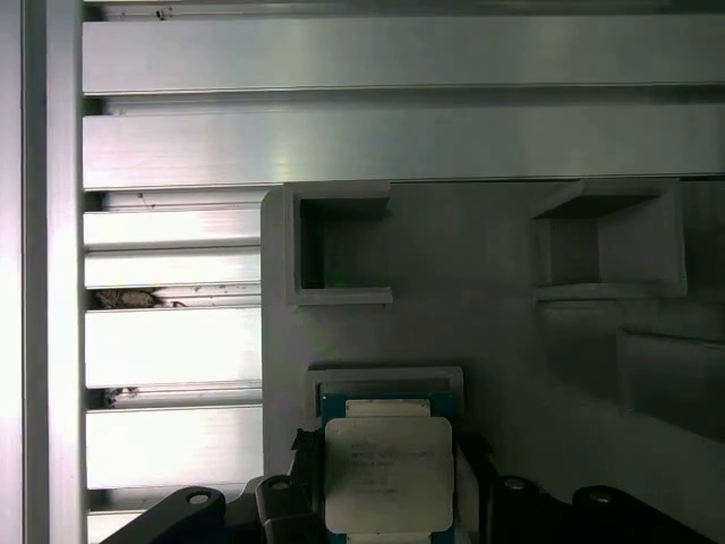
teleop here, will the grey moulded tray seen at (607, 235) fit between the pads at 4 cm open? Return a boolean.
Answer: False
